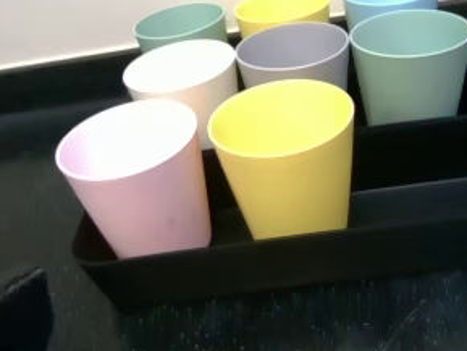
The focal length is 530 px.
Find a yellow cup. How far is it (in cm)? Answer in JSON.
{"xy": [280, 126], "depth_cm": 31.4}
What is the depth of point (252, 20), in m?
0.443
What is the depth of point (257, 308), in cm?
28.6
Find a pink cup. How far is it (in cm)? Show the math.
Pixel: (147, 191)
Edges: (72, 188), (202, 169)
Apparent size = √((202 − 72)² + (188 − 169)²) = 131 px
True size ≈ 6.9 cm
Distance from the camera = focal length × true size / apparent size = 530 × 6.9 / 131 = 27.9 cm
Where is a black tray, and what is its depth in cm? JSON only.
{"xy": [461, 185], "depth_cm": 33.6}
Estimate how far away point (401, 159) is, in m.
0.334
